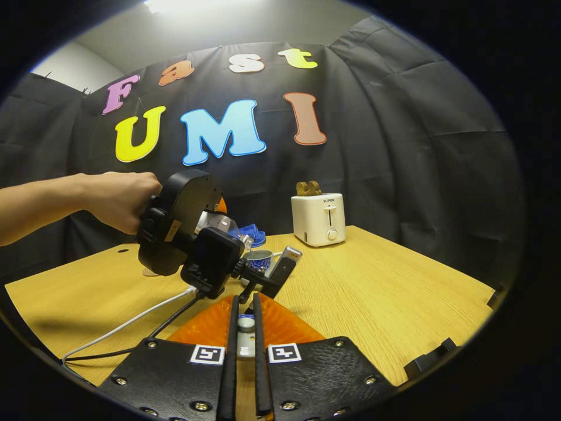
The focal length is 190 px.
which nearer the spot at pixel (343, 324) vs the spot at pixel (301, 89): The spot at pixel (343, 324)
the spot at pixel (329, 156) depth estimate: 30 in
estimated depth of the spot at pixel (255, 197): 28 in
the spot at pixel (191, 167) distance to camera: 27 in
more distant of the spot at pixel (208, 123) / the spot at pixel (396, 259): The spot at pixel (208, 123)
